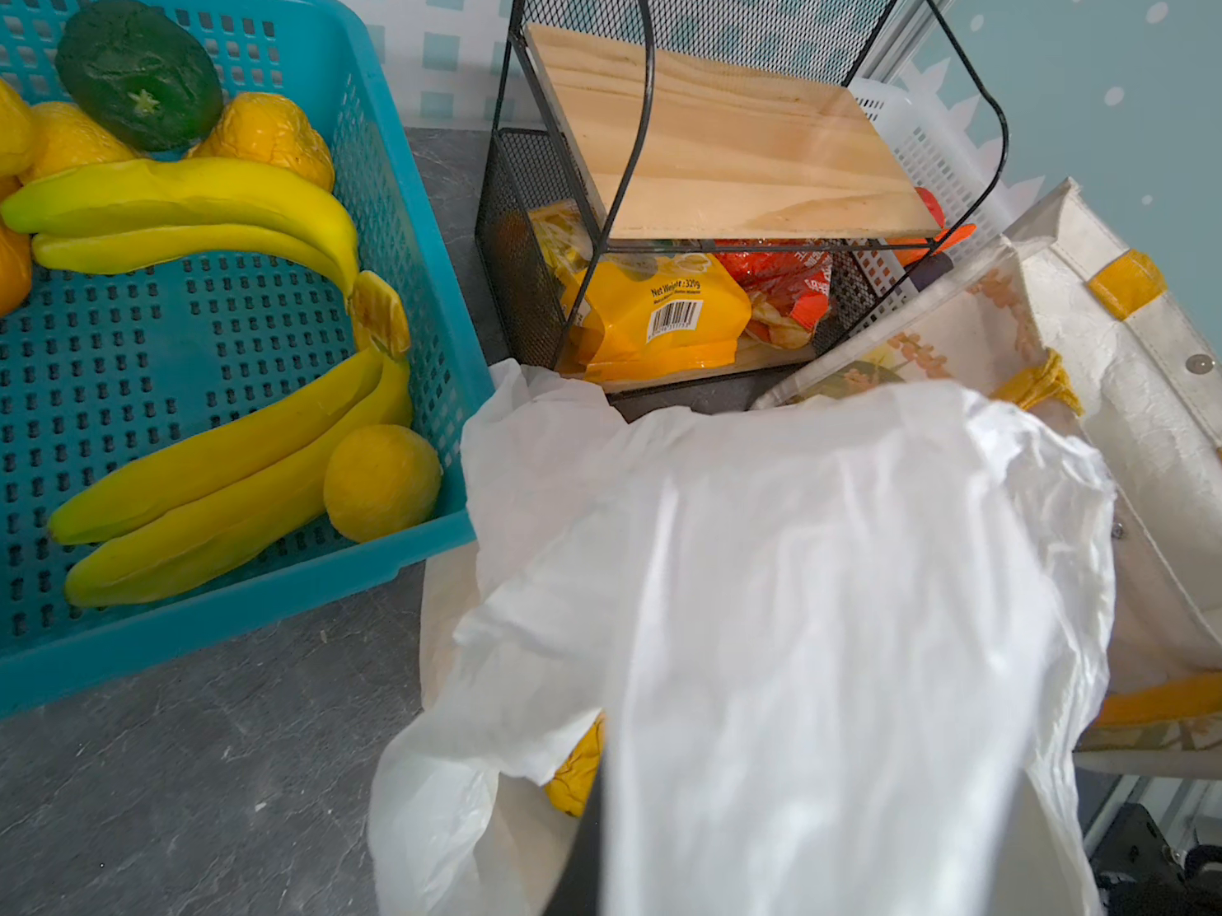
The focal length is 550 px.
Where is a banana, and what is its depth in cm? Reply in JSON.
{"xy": [206, 538], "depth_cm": 25.6}
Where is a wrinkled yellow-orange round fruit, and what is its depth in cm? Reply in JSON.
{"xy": [266, 129], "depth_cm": 33.8}
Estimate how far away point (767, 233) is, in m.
0.328
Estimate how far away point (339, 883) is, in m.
0.254
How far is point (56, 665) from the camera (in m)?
0.174
